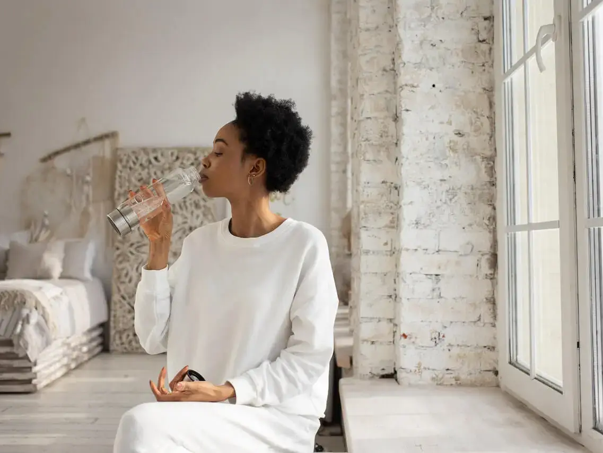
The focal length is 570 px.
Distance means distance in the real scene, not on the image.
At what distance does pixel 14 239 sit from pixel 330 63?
3.41 m

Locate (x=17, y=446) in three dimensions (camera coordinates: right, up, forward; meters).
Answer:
(-1.31, -1.01, 2.63)

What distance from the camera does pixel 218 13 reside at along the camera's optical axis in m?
5.47

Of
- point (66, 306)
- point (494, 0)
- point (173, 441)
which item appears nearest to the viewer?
point (173, 441)

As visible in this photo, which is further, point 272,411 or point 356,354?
point 356,354

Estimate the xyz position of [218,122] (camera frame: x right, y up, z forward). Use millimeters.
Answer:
(-786, 982, 5431)

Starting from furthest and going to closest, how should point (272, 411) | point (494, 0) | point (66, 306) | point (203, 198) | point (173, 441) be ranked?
point (203, 198) → point (66, 306) → point (494, 0) → point (272, 411) → point (173, 441)

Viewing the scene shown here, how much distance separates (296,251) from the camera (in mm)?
1370

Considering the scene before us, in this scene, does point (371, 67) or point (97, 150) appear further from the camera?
point (97, 150)

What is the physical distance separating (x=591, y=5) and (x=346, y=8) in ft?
13.5

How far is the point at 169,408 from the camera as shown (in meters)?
1.12

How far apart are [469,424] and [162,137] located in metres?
4.38

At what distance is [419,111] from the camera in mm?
2146

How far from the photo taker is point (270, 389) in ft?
4.15

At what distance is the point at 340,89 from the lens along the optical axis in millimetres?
5284

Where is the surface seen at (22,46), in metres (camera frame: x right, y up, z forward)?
(-2.69, 1.73, 5.50)

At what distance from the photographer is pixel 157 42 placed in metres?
5.47

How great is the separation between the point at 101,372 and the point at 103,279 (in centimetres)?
129

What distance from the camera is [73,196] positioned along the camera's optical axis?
5.41m

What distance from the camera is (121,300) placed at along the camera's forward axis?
204 inches

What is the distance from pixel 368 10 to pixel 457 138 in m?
0.68

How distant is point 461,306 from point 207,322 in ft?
3.67
